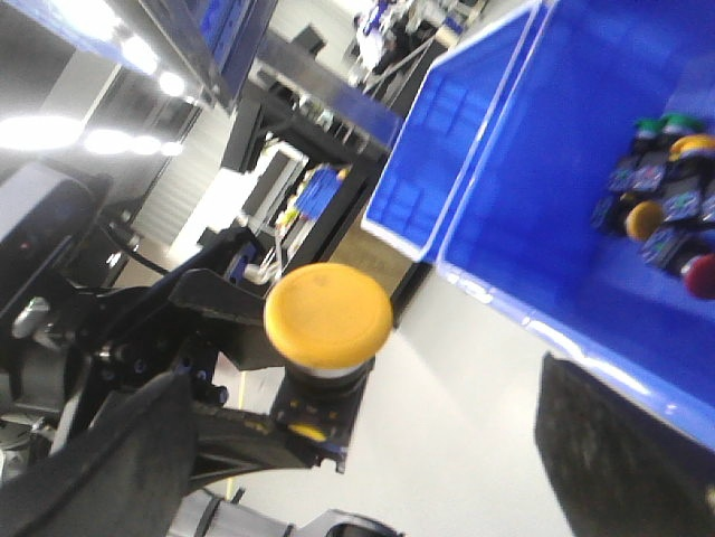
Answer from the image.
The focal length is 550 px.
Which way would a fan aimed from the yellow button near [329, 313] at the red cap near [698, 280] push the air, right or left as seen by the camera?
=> Right
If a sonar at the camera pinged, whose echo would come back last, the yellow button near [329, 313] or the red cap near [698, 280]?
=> The red cap
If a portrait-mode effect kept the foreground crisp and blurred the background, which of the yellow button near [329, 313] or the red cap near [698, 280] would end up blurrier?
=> The red cap
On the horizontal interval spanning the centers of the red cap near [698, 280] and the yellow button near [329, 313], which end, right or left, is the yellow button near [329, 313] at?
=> Left
